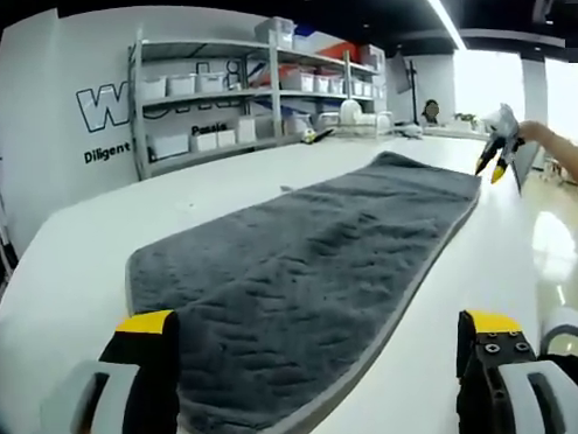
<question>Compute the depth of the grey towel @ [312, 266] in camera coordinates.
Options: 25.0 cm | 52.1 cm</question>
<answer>25.0 cm</answer>
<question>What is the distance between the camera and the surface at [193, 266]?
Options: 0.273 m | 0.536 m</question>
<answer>0.273 m</answer>
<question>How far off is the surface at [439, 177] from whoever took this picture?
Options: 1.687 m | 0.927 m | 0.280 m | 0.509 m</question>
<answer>0.509 m</answer>
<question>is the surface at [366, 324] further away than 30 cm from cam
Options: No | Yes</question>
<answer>No</answer>
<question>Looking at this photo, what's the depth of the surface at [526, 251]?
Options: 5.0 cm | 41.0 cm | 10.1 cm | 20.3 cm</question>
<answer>20.3 cm</answer>
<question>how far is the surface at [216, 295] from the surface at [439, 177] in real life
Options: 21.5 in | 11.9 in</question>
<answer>21.5 in</answer>
